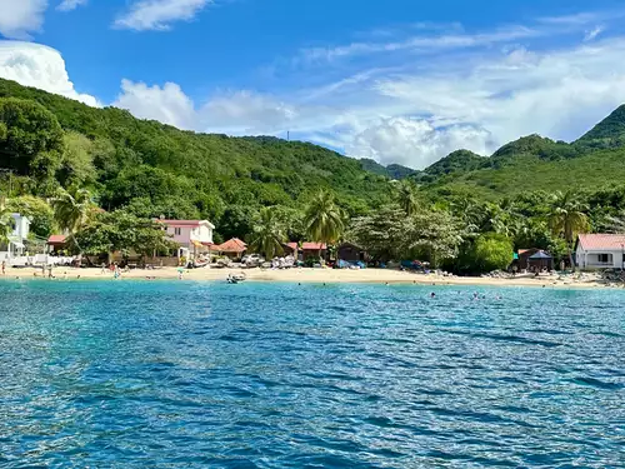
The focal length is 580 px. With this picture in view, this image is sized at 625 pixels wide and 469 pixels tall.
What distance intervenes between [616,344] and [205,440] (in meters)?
16.7

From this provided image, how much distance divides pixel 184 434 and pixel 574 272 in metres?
59.7

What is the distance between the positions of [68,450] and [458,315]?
23008mm

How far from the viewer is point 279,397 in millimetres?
12657

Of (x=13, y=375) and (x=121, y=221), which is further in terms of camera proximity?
(x=121, y=221)

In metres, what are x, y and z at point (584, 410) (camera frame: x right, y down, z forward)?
(5.60, 3.63, 11.96)

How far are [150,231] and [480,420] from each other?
182 feet

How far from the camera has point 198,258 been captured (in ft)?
248

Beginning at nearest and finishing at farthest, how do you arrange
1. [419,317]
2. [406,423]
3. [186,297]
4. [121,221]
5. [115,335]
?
[406,423], [115,335], [419,317], [186,297], [121,221]

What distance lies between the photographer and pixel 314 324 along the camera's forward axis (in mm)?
24830

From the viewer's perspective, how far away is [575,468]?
28.8 ft

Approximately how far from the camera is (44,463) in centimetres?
867

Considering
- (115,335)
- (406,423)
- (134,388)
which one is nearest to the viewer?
(406,423)

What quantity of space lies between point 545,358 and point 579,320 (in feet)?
37.7

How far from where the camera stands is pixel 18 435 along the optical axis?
32.2 feet

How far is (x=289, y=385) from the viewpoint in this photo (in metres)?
13.7

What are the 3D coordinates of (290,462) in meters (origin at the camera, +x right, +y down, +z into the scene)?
(-0.34, 3.52, 8.92)

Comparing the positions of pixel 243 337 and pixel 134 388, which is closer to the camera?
pixel 134 388

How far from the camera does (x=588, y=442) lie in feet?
32.8

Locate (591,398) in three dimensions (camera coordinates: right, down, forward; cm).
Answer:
(623, 366, 1295)

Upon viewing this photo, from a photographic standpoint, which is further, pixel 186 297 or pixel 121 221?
pixel 121 221

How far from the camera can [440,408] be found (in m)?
12.0

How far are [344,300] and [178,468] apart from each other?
29.1 metres
